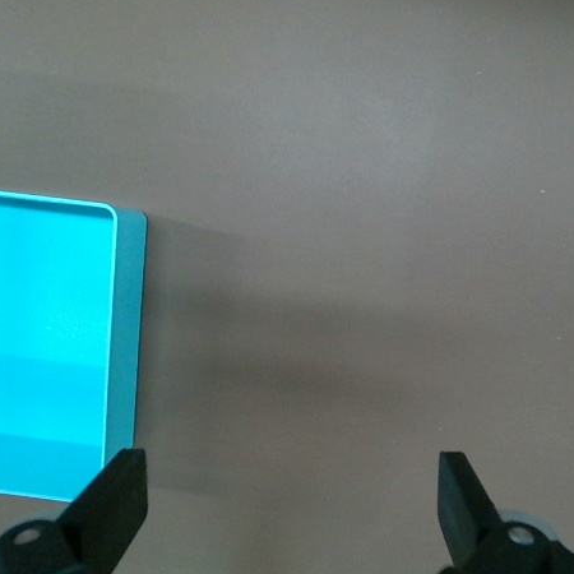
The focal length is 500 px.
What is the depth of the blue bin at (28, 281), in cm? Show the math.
Actual size ≈ 33.5 cm
Edges: (12, 493), (30, 195)
Size in the image = √((30 − 12)² + (493 − 195)²) = 299 px
Distance from the camera = focal length × actual size ÷ size in the image = 500 × 33.5 ÷ 299 = 56.0 cm
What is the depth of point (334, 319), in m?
0.593
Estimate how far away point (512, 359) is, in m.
0.594
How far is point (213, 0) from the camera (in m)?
0.547
